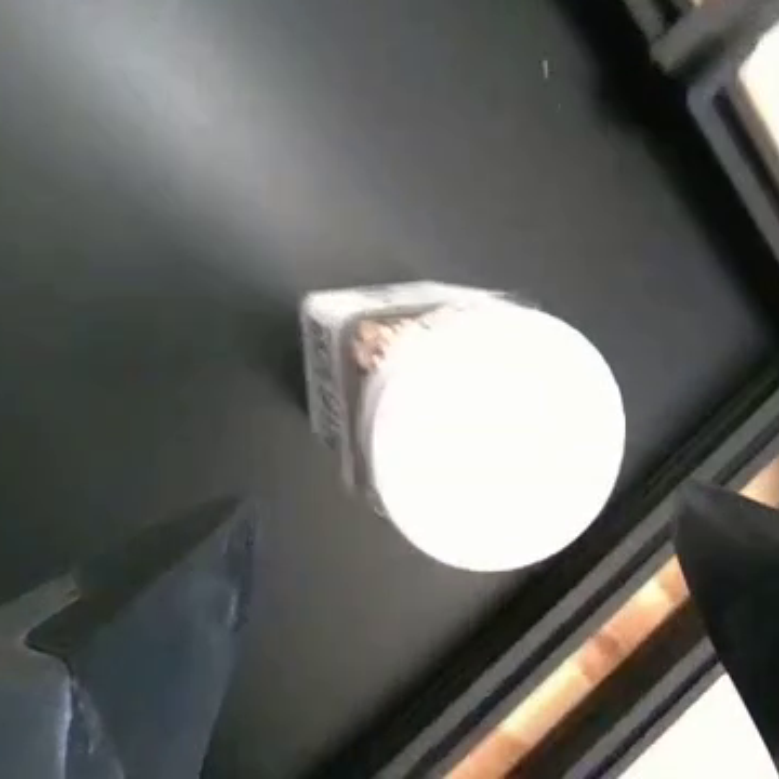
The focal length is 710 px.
In the image, the frame rail at pixel [747, 468] is, relative to the white-capped jar at pixel [490, 442], on the right.
Pushing the frame rail at pixel [747, 468] to the white-capped jar at pixel [490, 442] moves it, in depth from the camera, closer
